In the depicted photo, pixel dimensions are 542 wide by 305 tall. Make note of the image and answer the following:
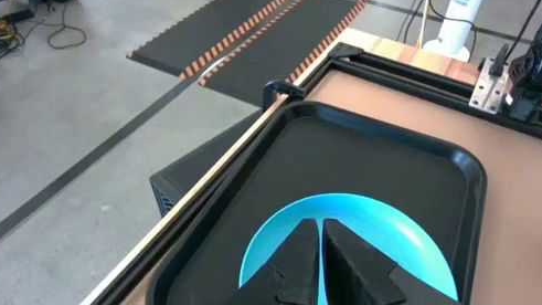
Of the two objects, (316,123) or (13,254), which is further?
(13,254)

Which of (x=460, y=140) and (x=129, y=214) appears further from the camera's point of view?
(x=129, y=214)

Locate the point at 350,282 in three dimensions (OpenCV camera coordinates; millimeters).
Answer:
(16, 27, 71)

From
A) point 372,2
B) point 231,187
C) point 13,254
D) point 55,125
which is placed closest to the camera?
point 231,187

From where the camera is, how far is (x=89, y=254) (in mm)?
1427

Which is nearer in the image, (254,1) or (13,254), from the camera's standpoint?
(13,254)

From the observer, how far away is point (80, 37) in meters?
2.63

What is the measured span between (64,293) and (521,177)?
58.17 inches

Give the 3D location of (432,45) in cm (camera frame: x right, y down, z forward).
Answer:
(107.4, -70.8, 236.0)

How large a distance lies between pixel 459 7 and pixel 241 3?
5.322ft

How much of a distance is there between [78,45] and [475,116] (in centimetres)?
263.4

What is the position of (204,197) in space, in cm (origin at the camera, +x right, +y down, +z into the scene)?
(-9.6, 6.6, 52.6)

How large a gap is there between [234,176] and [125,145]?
1.49 m

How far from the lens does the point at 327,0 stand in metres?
2.98

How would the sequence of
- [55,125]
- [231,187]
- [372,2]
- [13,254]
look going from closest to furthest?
[231,187] → [13,254] → [55,125] → [372,2]

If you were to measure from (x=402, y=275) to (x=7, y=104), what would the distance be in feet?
8.50

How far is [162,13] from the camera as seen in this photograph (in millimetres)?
2847

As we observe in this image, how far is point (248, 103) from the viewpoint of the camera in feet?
6.76

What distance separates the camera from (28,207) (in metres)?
1.61

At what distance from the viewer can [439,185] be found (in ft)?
1.80

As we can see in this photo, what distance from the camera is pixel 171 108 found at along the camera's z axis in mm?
2053

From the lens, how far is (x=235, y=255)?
18.47 inches

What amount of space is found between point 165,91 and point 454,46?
6.107ft
